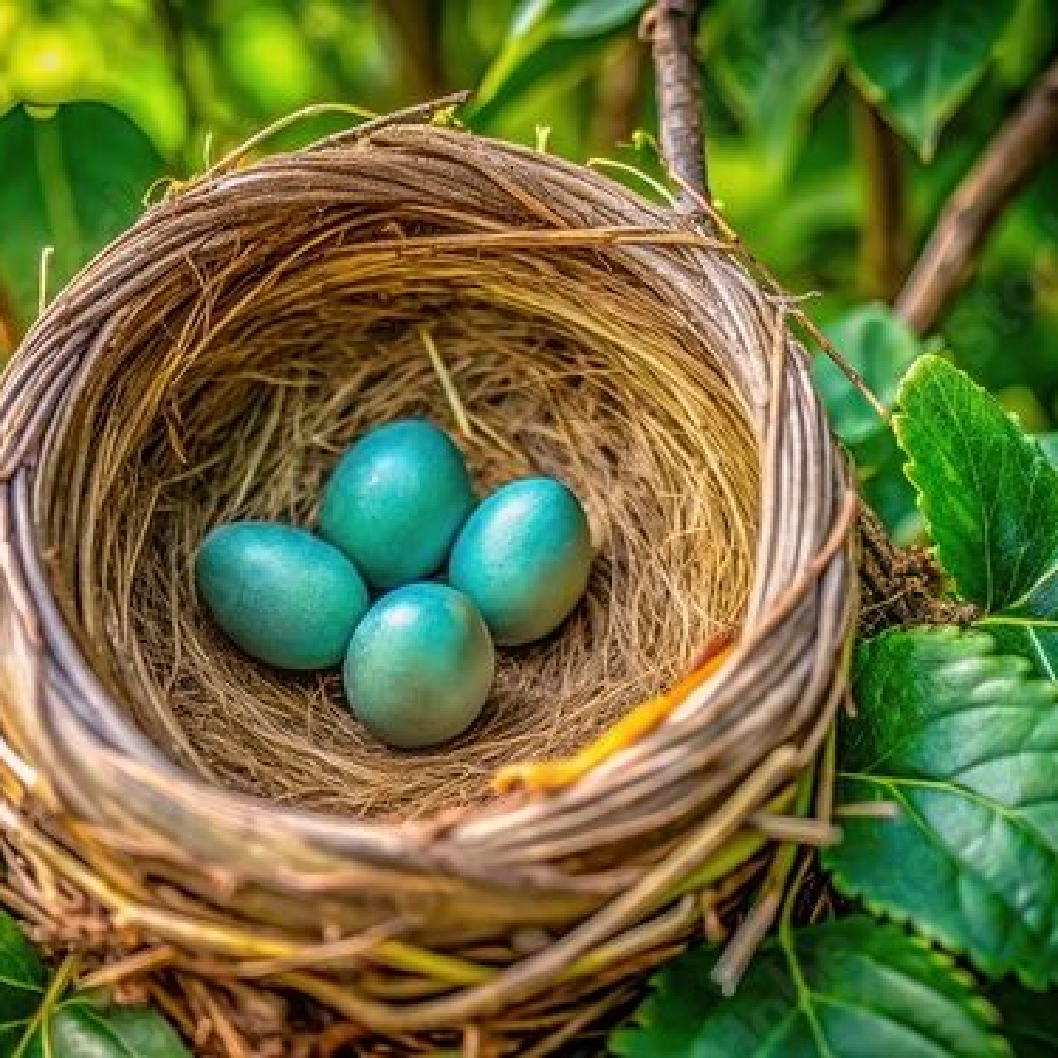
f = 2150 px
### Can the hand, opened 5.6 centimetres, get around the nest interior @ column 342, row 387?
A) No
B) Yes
A

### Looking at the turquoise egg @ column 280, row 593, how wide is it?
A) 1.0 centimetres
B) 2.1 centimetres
B

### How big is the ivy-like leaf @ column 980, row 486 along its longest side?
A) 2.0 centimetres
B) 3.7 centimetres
B

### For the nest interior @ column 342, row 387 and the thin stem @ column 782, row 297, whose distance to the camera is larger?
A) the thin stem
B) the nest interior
B

